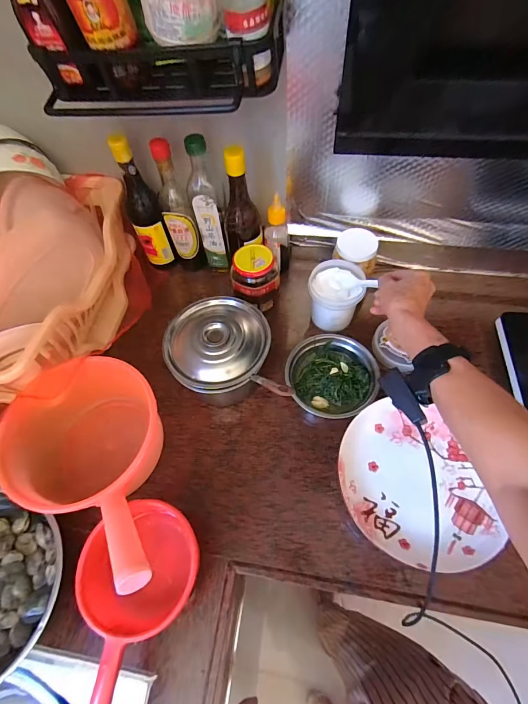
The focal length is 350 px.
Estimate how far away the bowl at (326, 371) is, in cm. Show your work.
Opposite edges: (284, 376), (380, 376)
Real size ≈ 15.8 cm
Size in the image = 380 - 284 = 96 px
Distance from the camera = focal length * real size / size in the image = 350 * 15.8 / 96 = 57.6 cm
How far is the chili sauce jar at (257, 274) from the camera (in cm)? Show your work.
Opposite edges: (262, 244), (262, 313)
Real size ≈ 12.5 cm
Size in the image = 313 - 244 = 69 px
Distance from the camera = focal length * real size / size in the image = 350 * 12.5 / 69 = 63.4 cm
